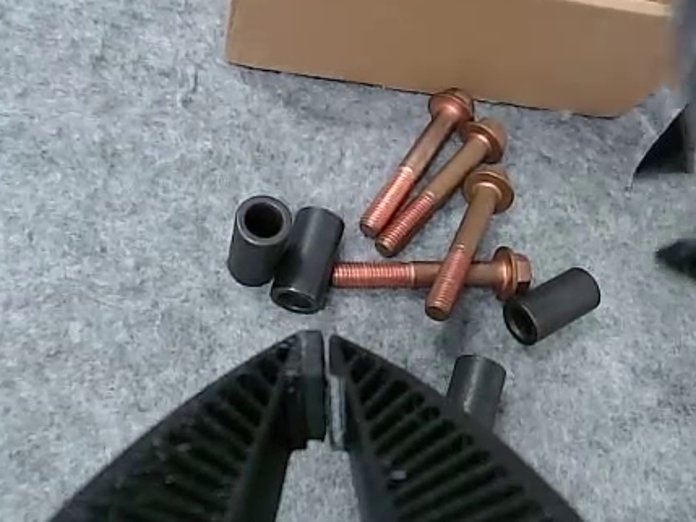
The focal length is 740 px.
[request] How far does the camera sit from the spot at 378,430 in millimetres?
[reply] 109
[request] How far does the camera sit from the spot at 560,102 in millimetres?
[reply] 298
[request] How far does the camera sit from the spot at 630,328 in millimetres?
[reply] 272
[request] How far does the camera sit from the spot at 125,115 in millimetres?
[reply] 253
[request] How far does the camera sit from the spot at 171,457 in millimetres?
[reply] 98
[request] How far does the camera sit from the spot at 116,474 in millimetres?
[reply] 95
